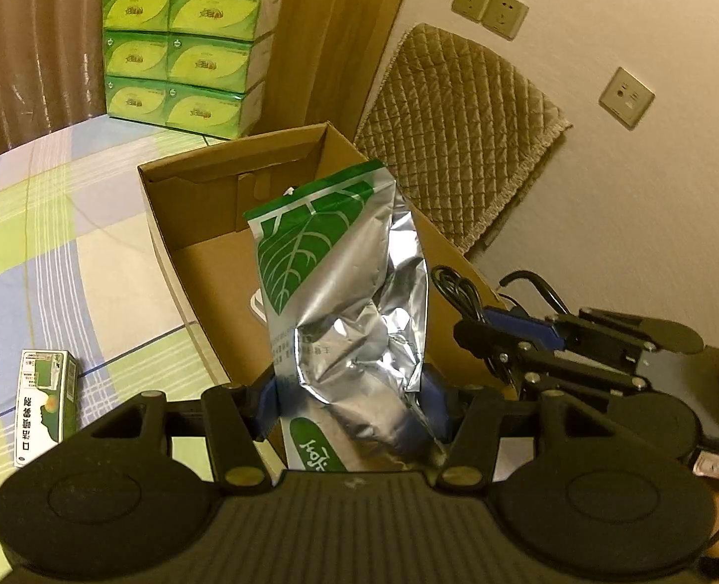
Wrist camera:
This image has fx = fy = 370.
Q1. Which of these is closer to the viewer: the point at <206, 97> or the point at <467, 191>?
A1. point at <206, 97>

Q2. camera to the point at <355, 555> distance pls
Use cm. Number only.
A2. 4.4

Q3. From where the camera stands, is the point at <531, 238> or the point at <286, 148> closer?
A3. point at <286, 148>

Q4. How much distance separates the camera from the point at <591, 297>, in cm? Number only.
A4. 69.4

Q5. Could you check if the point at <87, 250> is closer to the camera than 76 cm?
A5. yep

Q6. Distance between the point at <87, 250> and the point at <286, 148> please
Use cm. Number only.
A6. 26.2

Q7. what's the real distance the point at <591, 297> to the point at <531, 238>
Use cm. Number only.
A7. 19.0

